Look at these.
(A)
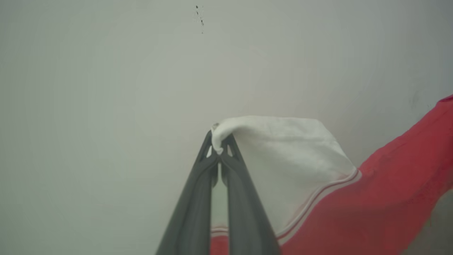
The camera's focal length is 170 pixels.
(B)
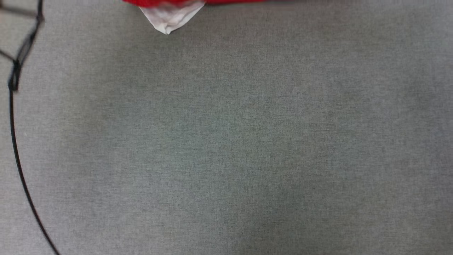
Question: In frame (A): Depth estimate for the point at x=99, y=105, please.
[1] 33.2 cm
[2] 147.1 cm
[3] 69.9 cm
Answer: [1] 33.2 cm

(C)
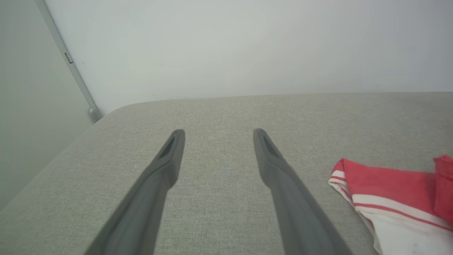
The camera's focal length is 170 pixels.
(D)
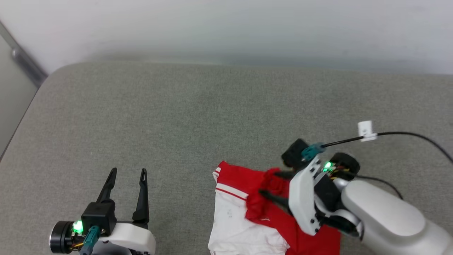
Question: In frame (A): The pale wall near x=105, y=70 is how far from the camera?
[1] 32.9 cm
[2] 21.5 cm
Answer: [1] 32.9 cm

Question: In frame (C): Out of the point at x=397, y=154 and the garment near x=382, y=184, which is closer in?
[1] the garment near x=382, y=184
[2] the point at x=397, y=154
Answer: [1] the garment near x=382, y=184

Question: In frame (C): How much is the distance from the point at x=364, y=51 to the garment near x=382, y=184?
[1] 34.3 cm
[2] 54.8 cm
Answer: [2] 54.8 cm

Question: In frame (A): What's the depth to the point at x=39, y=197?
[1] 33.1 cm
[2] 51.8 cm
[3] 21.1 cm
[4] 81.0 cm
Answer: [1] 33.1 cm

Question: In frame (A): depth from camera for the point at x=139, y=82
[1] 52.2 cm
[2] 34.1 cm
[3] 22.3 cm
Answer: [2] 34.1 cm

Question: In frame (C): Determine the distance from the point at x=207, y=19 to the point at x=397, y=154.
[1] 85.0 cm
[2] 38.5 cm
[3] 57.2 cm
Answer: [3] 57.2 cm

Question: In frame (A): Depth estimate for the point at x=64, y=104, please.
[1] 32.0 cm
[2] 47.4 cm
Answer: [1] 32.0 cm

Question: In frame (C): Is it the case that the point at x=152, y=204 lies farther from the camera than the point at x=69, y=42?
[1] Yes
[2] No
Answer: [2] No

